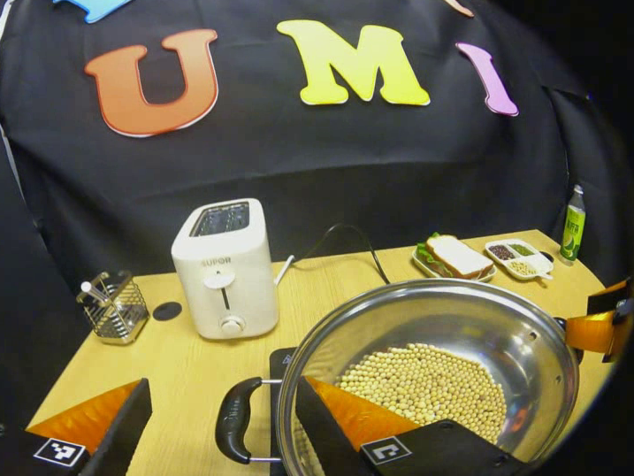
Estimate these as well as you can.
Under 100 centimetres from the camera, the point at (263, 173)? True or false?
True.
Please identify which of the point at (255, 180) and the point at (156, 469) is nearest the camera.
The point at (156, 469) is closer to the camera.
Given the point at (114, 309) and the point at (317, 72), return the one closer to the camera.
The closer one is the point at (114, 309).
Distance of the point at (156, 469) relative to the point at (277, 205), in centimetres? Round it.
Roughly 54 centimetres.
How far into the scene is the point at (222, 141), counting from the camera, in centimetres? Round it.
About 50 centimetres from the camera.
Tell me the distance from the viewpoint to the point at (277, 205). In centimetres, please. Round it.
57 centimetres.
